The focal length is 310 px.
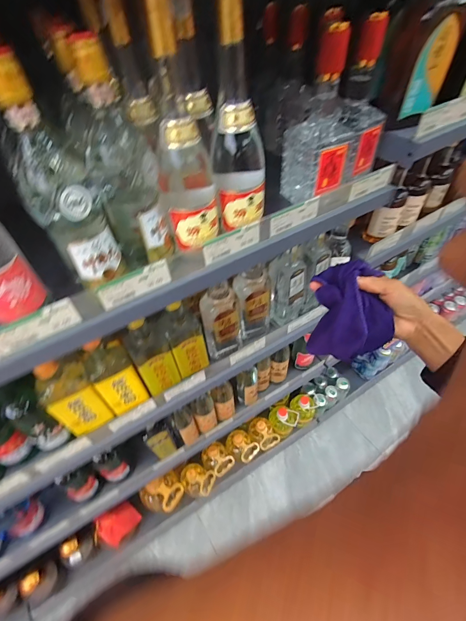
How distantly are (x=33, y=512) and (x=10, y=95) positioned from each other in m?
0.880

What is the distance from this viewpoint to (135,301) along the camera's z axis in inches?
16.58

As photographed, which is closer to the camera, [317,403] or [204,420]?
[204,420]

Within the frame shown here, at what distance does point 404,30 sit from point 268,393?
84.6 centimetres

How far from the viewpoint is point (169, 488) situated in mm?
929

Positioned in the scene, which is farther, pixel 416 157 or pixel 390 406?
pixel 390 406

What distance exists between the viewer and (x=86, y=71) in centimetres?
29.6

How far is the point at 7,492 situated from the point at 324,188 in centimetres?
76.3

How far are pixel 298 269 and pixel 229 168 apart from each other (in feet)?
0.853

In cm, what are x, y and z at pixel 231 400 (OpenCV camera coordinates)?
(-0.2, 26.1, 85.3)

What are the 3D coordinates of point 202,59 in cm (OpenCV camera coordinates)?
(-3.6, -30.3, 39.7)

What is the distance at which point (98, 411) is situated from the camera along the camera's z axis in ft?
1.829

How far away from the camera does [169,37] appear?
1.034 feet

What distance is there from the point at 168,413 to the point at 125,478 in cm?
31.3

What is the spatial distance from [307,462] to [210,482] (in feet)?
1.667

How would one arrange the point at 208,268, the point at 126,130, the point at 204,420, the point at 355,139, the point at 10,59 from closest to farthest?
the point at 10,59 < the point at 126,130 < the point at 208,268 < the point at 355,139 < the point at 204,420

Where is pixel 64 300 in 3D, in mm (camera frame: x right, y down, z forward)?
(-201, -10, 366)

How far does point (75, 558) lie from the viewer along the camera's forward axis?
884mm

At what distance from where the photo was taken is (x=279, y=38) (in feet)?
2.019

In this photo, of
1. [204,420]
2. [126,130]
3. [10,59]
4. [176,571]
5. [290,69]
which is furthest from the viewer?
[176,571]

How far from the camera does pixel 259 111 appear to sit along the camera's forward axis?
75.4cm

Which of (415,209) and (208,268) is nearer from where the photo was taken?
(208,268)

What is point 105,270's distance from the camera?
37.9 centimetres
